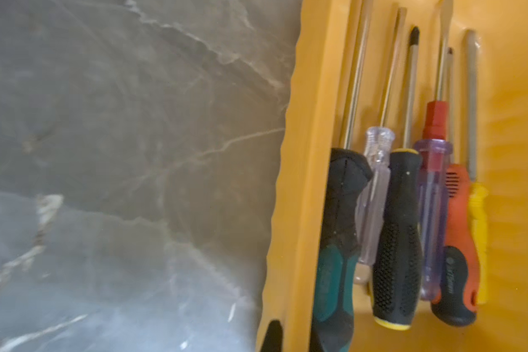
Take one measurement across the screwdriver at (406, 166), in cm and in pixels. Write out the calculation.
Actual size ≈ 14.7 cm
Edge pixels: (390, 328), (418, 54)
Size in pixels = √((418 - 390)² + (328 - 54)²) = 275 px
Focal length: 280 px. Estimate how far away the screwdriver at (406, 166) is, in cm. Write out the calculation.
Depth = focal length × actual size / size in pixels = 280 × 14.7 / 275 = 15.0 cm
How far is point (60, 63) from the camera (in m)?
0.11
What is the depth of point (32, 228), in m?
0.10
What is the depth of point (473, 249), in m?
0.17
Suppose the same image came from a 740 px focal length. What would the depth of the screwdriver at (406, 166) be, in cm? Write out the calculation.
Depth = focal length × actual size / size in pixels = 740 × 14.7 / 275 = 39.6 cm
